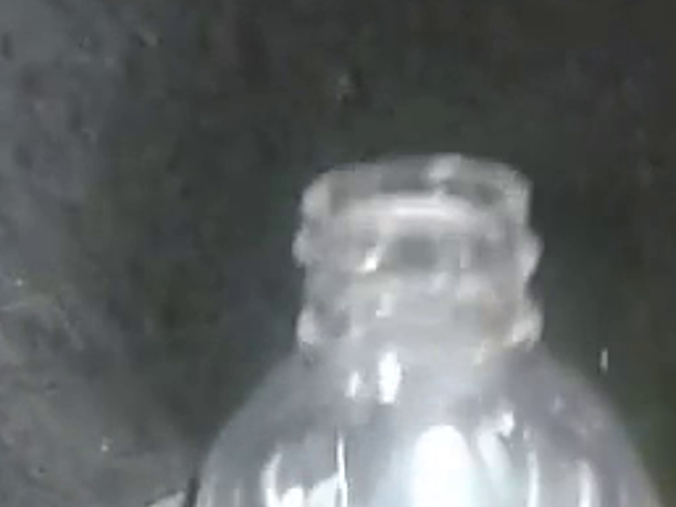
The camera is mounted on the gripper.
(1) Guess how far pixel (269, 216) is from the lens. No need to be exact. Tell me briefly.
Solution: I'd say 12 cm.
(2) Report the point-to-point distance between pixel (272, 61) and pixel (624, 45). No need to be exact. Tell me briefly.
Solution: About 3 cm apart.
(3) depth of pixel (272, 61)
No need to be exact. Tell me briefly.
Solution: The camera is 12 cm from pixel (272, 61).
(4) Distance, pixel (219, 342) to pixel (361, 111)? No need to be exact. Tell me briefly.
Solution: Best guess: 3 cm.
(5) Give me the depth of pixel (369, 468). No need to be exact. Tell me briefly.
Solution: 10 cm.
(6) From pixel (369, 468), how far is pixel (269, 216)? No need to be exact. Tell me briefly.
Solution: Roughly 3 cm in a straight line.
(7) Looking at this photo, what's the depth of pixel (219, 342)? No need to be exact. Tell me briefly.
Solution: Estimated at 13 cm.
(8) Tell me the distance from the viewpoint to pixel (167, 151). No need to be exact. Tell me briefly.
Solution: About 12 cm.
